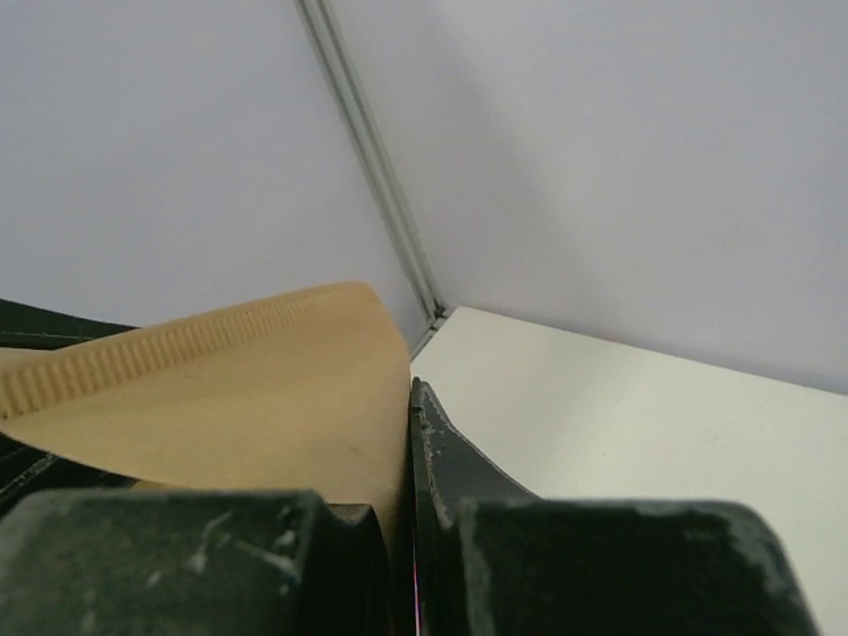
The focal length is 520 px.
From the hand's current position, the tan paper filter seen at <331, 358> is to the left.
